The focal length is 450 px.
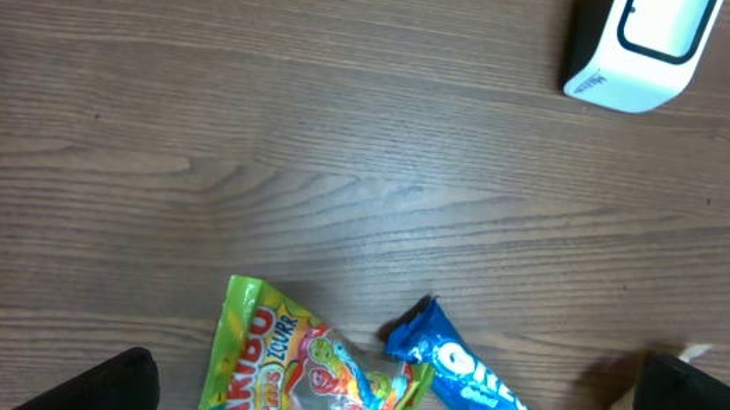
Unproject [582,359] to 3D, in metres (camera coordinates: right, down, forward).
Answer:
(0.196, 0.139, 0.392)

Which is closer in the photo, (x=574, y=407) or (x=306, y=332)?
(x=306, y=332)

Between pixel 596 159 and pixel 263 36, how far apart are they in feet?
1.021

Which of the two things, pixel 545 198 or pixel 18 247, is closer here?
pixel 18 247

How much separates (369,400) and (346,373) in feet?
0.080

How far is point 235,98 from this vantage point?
0.367 metres

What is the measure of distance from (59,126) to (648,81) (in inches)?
17.90

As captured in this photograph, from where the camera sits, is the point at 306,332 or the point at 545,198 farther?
the point at 545,198

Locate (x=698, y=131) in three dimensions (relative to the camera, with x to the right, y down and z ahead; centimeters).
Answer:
(32.6, -7.2, 42.3)

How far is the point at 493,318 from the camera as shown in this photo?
15.10 inches

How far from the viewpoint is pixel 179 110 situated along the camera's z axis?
36.0 centimetres

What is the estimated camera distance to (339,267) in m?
0.369

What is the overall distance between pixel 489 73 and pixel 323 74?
0.145 meters

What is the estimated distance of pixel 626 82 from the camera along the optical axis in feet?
1.174

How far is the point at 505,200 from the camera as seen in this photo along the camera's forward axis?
39.2 centimetres

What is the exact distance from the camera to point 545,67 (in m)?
0.404

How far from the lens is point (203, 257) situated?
0.356 metres

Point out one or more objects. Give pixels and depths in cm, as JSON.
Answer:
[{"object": "scanner", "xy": [646, 32], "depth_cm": 34.1}]
